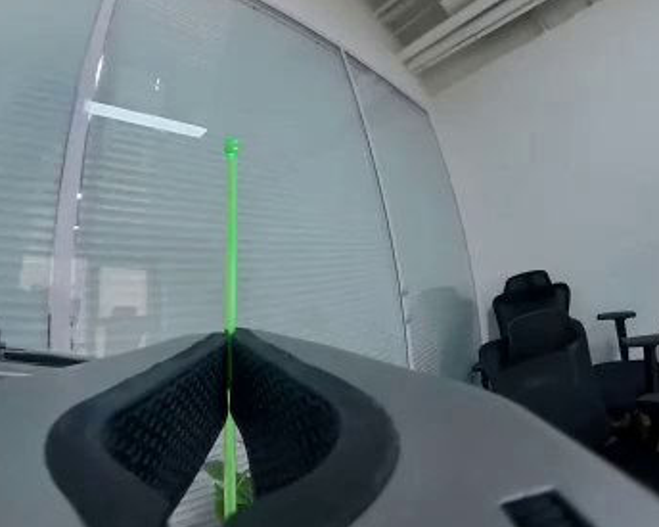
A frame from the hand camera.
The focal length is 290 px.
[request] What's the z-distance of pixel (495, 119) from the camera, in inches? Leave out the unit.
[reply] 78
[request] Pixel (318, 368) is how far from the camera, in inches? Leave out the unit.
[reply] 4
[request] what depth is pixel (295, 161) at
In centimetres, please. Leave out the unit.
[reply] 84
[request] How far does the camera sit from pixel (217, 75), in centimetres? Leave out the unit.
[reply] 65
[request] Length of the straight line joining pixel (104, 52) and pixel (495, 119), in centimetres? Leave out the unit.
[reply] 242
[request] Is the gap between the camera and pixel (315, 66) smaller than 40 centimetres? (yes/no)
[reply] no
